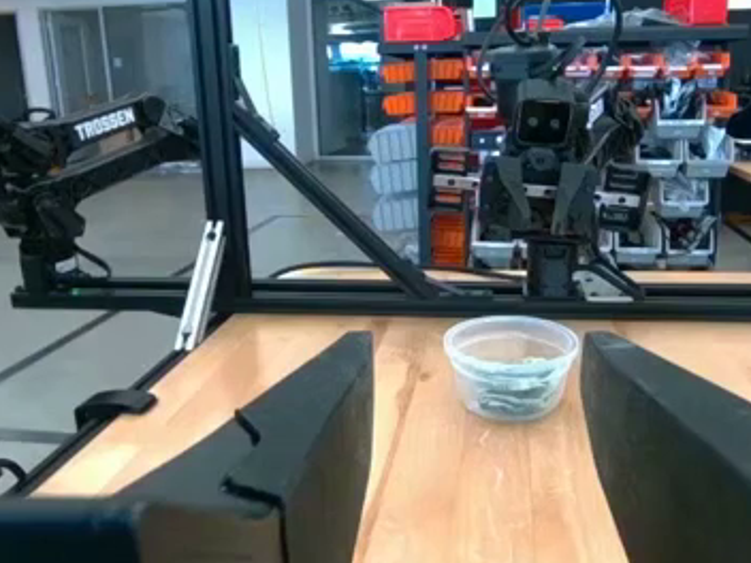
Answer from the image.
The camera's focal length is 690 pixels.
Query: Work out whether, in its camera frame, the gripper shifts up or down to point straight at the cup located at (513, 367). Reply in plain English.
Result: Shift down.
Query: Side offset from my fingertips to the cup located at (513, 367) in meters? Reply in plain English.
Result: 0.063 m right or so.
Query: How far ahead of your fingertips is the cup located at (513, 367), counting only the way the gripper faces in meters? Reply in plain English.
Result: 0.336 m forward.
